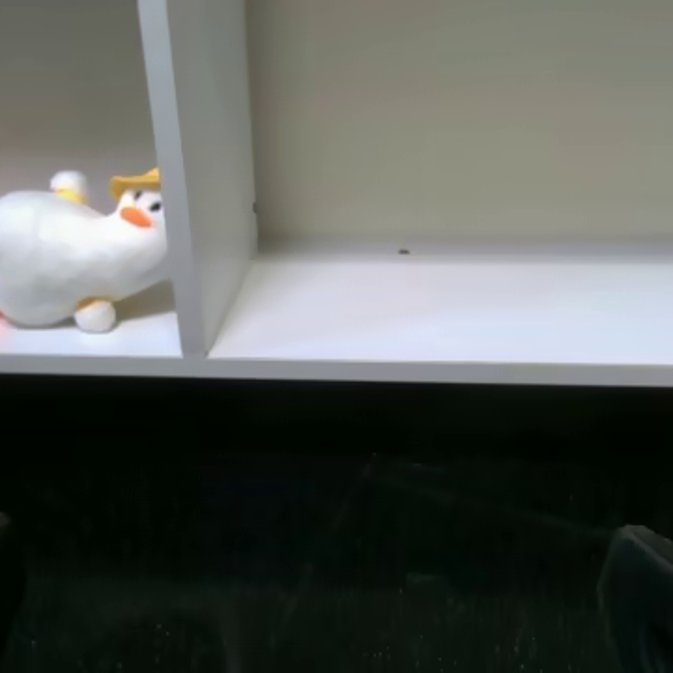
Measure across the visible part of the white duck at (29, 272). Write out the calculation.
Physical size ≈ 7.7 cm
Endpoints: (26, 191), (32, 326)
Apparent size = √((32 - 26)² + (326 - 191)²) = 135 px
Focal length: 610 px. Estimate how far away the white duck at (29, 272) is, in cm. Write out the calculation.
Depth = focal length · physical size / apparent size = 610 · 7.7 / 135 = 34.8 cm
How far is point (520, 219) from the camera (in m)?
0.464
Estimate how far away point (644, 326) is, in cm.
33.5
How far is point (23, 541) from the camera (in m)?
0.328
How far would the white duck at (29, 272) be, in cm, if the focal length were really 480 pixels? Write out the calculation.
Depth = focal length · physical size / apparent size = 480 · 7.7 / 135 = 27.4 cm
